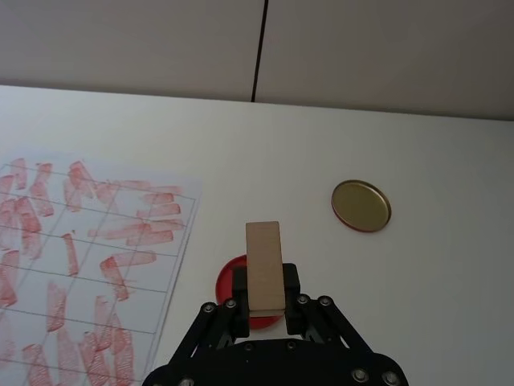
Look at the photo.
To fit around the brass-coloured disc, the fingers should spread 6.8 cm.
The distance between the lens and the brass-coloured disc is 34.4 cm.
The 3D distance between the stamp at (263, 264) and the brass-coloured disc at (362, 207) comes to 21.4 cm.
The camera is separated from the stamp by 16.3 cm.
